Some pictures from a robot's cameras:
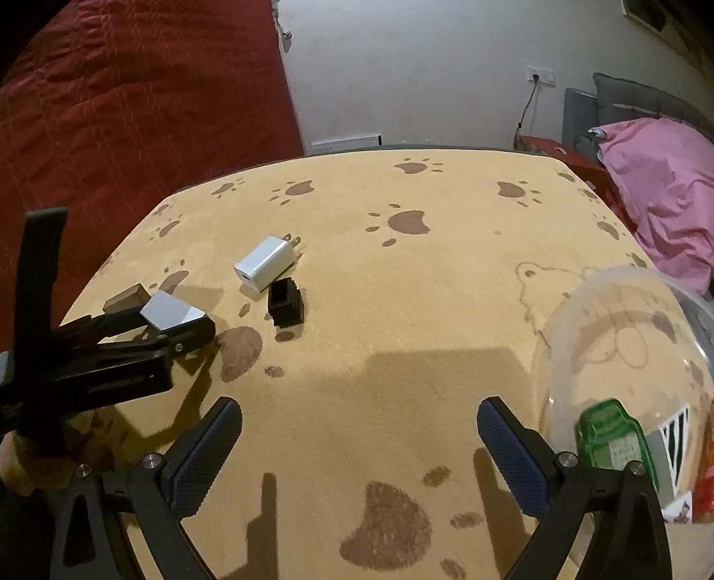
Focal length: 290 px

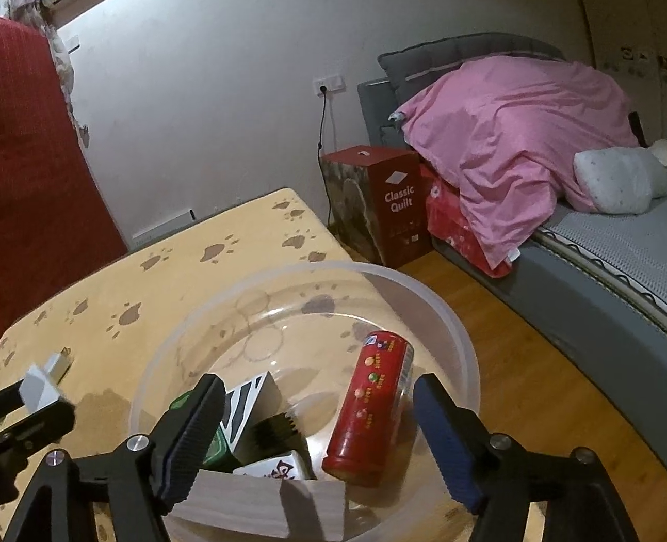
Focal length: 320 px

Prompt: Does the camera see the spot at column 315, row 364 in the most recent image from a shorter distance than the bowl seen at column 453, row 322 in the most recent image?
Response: no

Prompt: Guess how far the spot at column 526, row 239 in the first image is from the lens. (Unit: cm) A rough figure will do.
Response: 22 centimetres

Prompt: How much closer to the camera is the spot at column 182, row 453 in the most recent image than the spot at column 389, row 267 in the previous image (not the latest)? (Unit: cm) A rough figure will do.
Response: 15 centimetres

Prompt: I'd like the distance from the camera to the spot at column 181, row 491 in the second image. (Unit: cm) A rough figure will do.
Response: 6 centimetres

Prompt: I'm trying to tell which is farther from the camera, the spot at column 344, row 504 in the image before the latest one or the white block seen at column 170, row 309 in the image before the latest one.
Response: the white block seen at column 170, row 309 in the image before the latest one

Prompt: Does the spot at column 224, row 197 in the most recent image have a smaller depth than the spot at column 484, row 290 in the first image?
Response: no

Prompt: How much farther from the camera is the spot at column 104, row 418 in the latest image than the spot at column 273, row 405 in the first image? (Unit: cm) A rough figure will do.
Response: 6 centimetres

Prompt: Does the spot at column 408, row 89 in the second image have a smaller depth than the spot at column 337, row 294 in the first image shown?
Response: no

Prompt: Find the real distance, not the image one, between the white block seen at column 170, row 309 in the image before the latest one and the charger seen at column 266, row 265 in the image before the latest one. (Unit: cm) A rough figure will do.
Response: 9 centimetres

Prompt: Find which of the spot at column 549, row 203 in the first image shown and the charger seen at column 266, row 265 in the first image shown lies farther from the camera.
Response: the spot at column 549, row 203 in the first image shown

